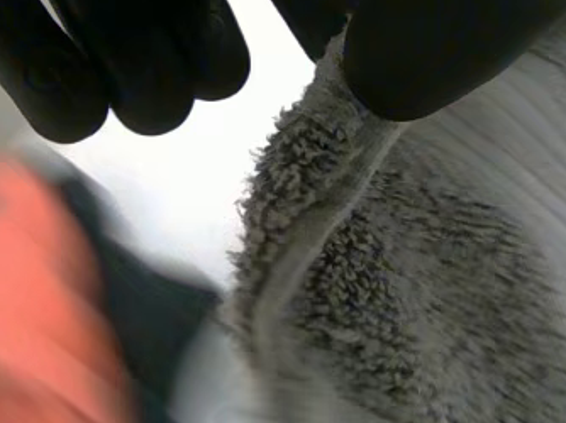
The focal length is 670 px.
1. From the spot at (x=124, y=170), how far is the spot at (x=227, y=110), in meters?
Estimated: 0.092 m.
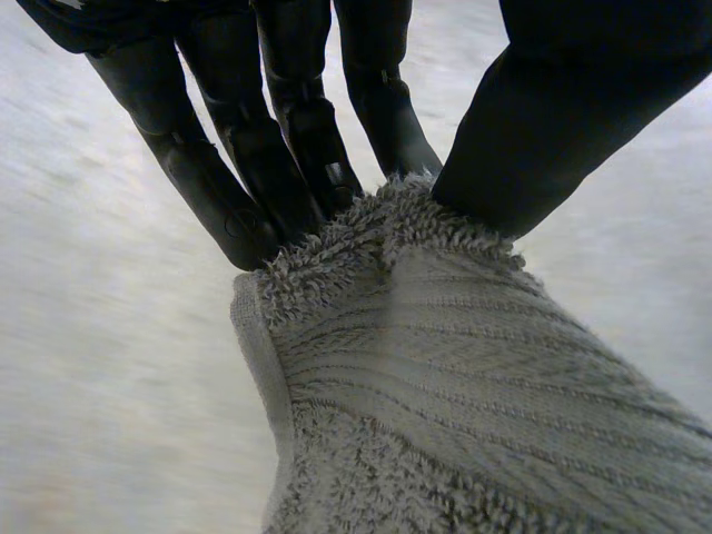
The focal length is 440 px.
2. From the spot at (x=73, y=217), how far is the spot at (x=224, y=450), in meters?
Estimated: 0.322 m.
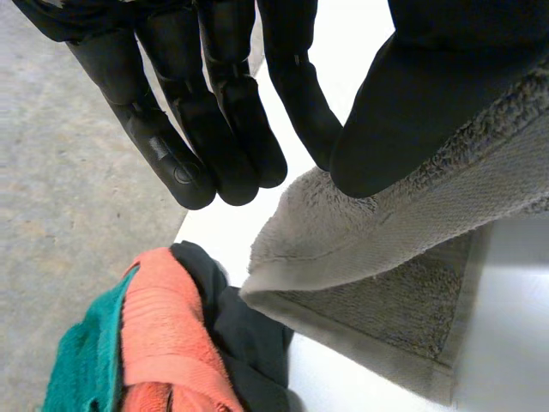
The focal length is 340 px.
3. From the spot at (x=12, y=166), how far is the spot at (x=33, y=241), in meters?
Estimated: 0.108 m.
